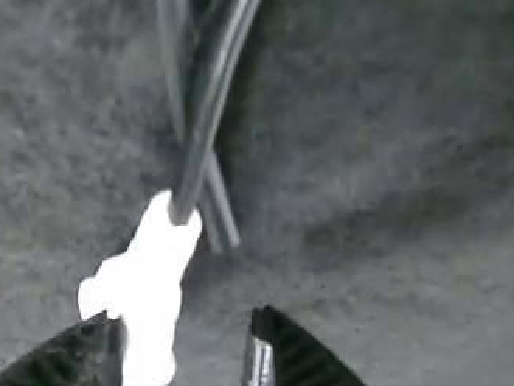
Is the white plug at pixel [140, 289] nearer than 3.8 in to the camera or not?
Nope.
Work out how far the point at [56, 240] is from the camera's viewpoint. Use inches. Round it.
Approx. 5 in.
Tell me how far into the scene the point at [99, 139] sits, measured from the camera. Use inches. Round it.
Approx. 4 in.
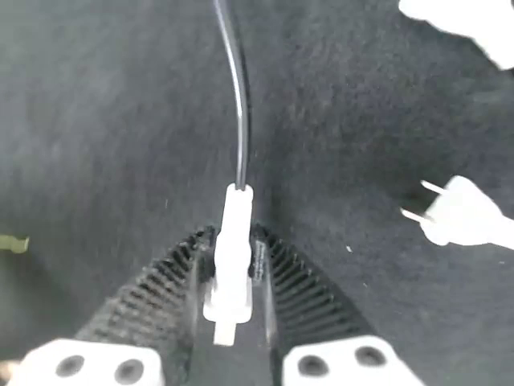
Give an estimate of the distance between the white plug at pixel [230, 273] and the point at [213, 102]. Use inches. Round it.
Approx. 2 in.
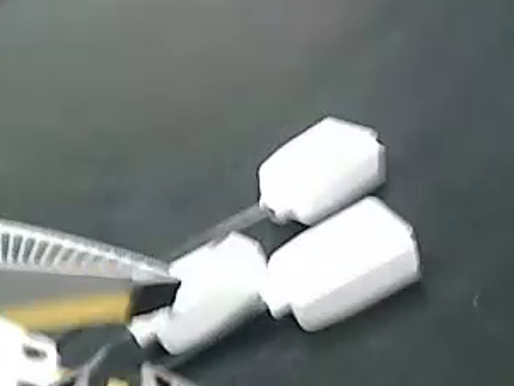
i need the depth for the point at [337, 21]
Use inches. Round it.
Approx. 18 in.
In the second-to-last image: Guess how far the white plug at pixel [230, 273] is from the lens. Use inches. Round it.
Approx. 5 in.
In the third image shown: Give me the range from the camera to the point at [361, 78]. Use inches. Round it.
Approx. 16 in.
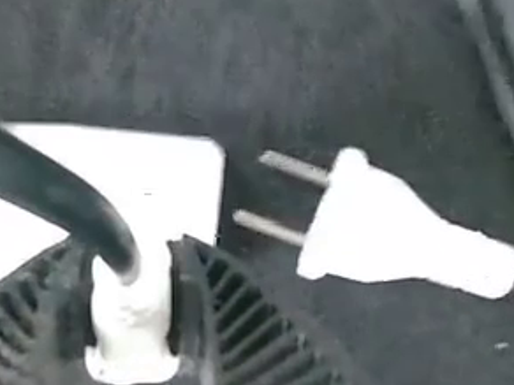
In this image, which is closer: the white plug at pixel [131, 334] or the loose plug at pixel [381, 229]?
The white plug.
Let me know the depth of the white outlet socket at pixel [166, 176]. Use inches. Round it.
Approx. 6 in.
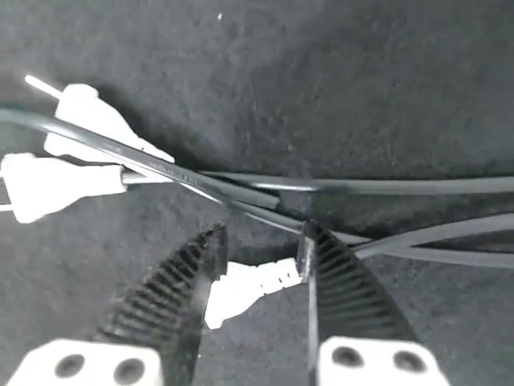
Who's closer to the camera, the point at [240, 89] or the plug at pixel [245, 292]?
The point at [240, 89].
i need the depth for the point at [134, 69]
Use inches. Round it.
Approx. 5 in.
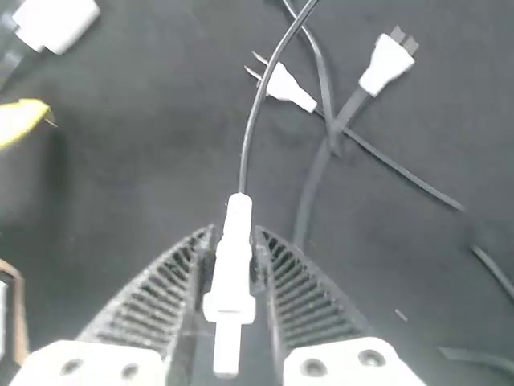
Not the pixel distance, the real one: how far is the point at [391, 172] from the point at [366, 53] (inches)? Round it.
Approx. 4 in.
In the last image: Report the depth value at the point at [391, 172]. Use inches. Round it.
Approx. 11 in.
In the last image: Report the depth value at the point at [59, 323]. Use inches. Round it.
Approx. 10 in.
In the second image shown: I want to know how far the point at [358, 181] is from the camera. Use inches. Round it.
Approx. 5 in.
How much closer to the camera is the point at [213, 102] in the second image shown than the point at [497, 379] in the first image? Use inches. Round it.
2 in.
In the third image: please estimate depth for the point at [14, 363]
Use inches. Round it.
Approx. 5 in.
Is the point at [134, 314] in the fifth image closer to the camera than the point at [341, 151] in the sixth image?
Yep.
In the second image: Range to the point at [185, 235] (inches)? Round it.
Approx. 6 in.
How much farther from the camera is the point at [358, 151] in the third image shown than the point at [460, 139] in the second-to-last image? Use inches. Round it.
9 in.
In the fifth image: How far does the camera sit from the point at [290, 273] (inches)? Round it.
Approx. 5 in.
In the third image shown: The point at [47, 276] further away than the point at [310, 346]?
Nope.
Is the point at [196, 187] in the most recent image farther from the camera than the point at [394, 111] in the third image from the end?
Yep.
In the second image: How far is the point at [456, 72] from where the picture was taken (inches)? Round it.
Approx. 4 in.
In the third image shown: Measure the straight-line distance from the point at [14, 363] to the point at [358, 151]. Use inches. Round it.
Approx. 9 in.
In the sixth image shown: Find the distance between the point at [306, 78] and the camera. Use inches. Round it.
Approx. 11 in.
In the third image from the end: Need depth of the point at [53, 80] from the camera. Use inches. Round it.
Approx. 6 in.
